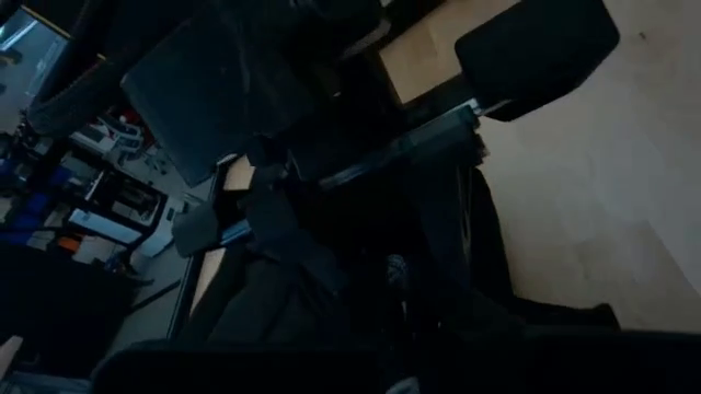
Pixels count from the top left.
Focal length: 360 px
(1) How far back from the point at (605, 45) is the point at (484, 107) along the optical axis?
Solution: 25 millimetres
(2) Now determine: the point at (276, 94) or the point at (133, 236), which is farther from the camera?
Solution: the point at (133, 236)
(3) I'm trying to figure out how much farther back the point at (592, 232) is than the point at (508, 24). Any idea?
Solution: 125 millimetres
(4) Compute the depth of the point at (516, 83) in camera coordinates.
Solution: 111 millimetres
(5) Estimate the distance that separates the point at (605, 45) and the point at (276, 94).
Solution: 97 millimetres
